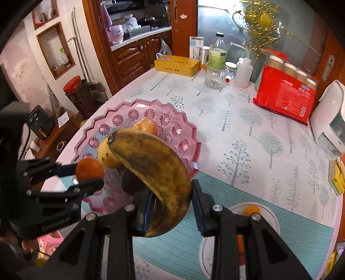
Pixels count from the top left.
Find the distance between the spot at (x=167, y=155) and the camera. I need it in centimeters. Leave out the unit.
8.9
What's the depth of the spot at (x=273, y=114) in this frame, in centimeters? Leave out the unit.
37.0
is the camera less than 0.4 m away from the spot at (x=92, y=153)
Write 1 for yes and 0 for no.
1
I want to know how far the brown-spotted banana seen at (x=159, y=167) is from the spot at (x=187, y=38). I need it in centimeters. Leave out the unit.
67.6
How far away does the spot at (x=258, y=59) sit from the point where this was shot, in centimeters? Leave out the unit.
38.8
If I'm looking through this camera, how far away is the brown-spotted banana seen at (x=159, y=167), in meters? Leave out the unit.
0.085
